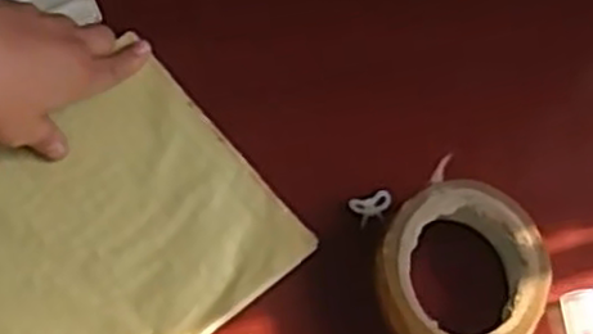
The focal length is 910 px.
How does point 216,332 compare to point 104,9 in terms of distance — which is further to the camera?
point 104,9

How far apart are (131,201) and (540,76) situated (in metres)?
0.289

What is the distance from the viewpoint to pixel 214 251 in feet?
1.749

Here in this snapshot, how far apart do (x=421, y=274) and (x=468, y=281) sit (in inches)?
1.14

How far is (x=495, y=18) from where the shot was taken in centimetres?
64.2

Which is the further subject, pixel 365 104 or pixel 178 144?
pixel 365 104

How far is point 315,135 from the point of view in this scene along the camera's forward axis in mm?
605

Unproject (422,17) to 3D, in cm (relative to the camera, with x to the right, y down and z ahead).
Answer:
(8.8, -10.5, 64.4)

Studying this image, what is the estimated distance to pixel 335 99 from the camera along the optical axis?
2.033 ft

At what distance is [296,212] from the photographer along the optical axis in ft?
1.821

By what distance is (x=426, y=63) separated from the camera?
2.070 feet

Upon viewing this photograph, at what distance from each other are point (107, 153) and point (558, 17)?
324 mm

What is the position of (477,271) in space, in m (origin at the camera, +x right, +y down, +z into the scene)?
(0.110, 0.064, 0.557)

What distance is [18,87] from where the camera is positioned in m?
0.473

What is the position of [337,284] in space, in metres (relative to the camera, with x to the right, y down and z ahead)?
(0.024, 0.070, 0.538)

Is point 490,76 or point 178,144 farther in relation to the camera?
point 490,76

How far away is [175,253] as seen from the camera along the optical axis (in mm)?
530

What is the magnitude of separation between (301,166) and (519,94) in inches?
6.16

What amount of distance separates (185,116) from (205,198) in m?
0.057

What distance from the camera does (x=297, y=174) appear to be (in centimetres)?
57.8

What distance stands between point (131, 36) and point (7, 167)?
4.61 inches
